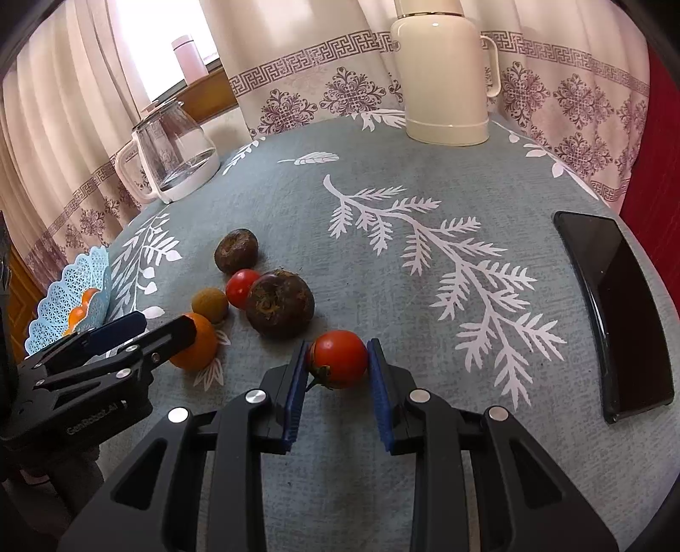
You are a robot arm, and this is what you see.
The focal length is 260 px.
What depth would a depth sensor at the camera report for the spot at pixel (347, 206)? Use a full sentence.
In camera coordinates, the spot at pixel (347, 206) has a depth of 0.231 meters.

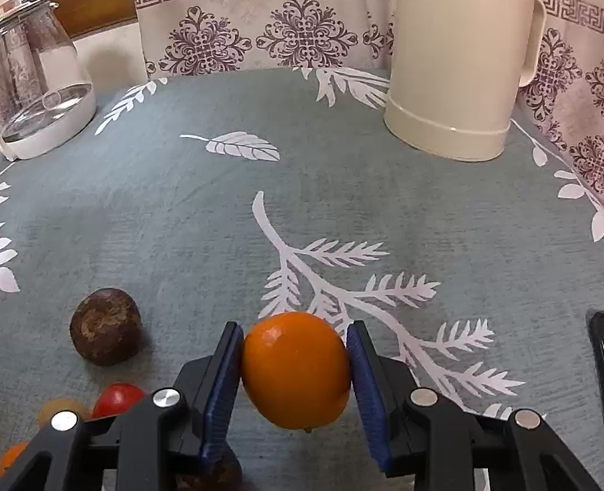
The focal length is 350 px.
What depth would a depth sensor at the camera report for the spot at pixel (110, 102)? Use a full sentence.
In camera coordinates, the spot at pixel (110, 102) has a depth of 0.416 meters.

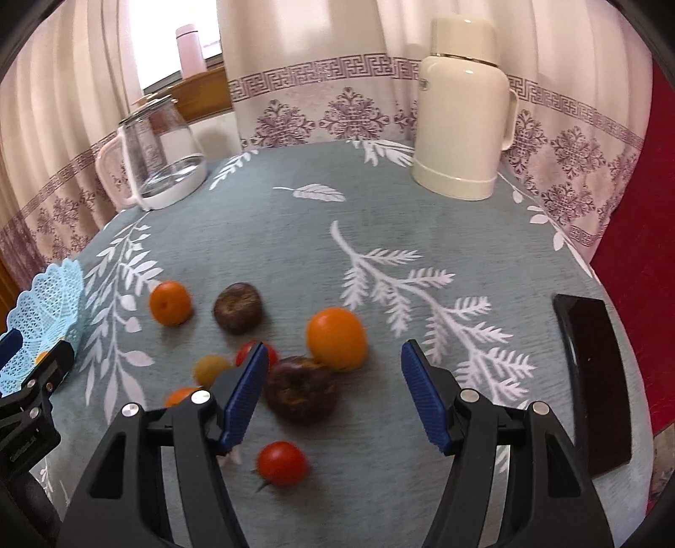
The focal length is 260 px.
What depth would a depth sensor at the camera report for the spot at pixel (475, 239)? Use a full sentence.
In camera coordinates, the spot at pixel (475, 239) has a depth of 0.241 meters.

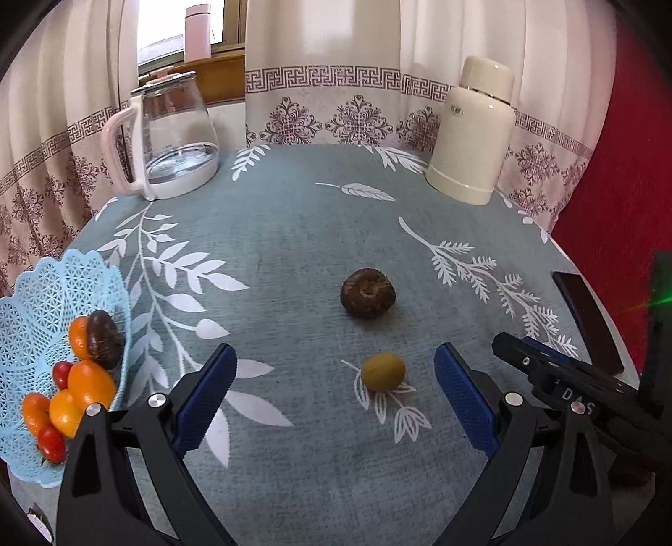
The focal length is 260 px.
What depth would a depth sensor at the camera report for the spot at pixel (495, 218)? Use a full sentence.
In camera coordinates, the spot at pixel (495, 218) has a depth of 0.346 meters.

